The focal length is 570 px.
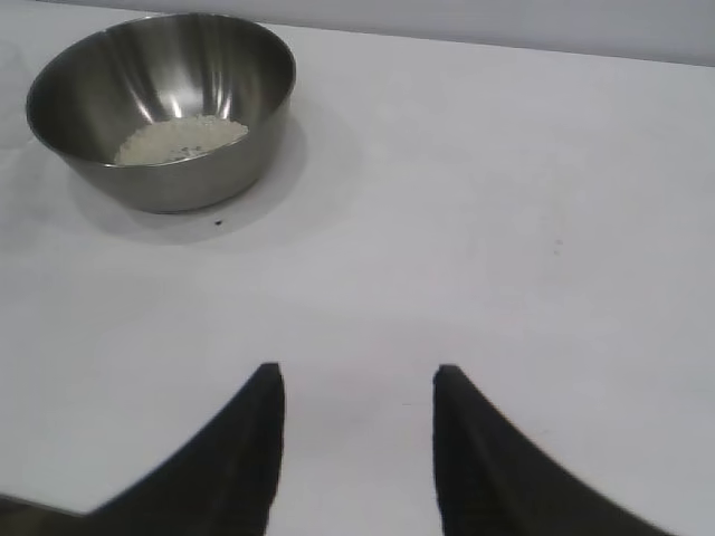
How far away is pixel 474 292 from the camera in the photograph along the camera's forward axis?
15.52 inches

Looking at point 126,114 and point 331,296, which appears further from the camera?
point 126,114

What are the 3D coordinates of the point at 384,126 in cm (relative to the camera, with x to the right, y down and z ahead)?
(2.2, -11.8, 52.1)

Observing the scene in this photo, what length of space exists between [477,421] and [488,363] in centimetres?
27.1

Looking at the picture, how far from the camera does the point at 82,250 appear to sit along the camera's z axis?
421mm

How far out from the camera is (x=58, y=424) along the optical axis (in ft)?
1.09

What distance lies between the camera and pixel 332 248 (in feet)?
1.38

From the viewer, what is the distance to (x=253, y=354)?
362 mm

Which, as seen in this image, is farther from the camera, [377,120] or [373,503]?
[377,120]

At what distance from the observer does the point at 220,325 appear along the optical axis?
37.7 cm

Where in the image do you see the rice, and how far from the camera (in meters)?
[180,139], 0.503 meters

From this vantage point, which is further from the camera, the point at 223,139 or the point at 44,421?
the point at 223,139

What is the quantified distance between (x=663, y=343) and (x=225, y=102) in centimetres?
40.1

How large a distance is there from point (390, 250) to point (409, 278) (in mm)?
29

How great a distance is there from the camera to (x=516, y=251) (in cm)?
41.9

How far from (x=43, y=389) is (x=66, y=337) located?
0.04m

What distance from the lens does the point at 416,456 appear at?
319 mm

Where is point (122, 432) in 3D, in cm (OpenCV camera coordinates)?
(-13.6, 10.1, 32.9)
